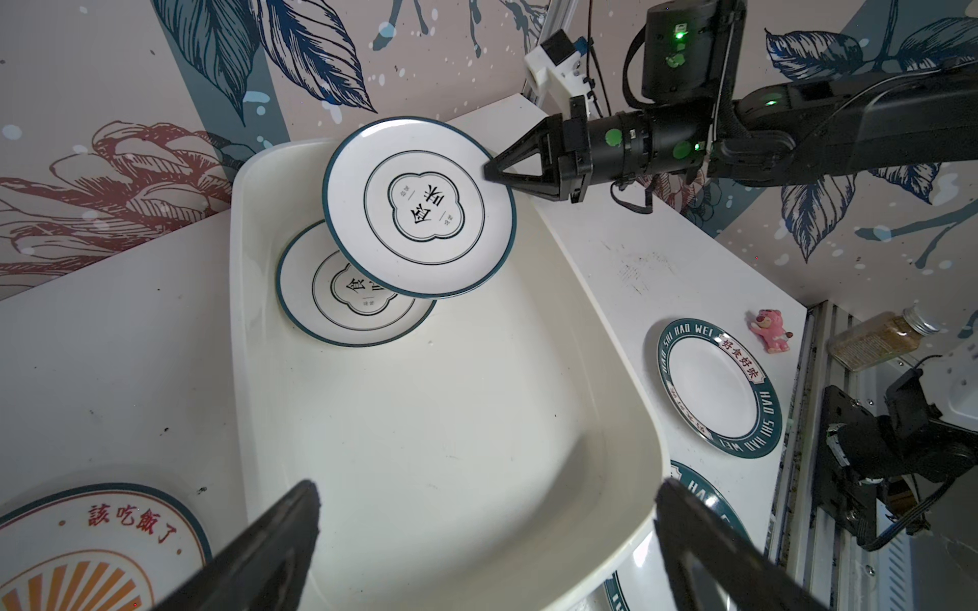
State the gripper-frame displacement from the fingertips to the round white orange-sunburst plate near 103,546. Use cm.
27.4 centimeters left / 17.2 centimeters down / 8.8 centimeters forward
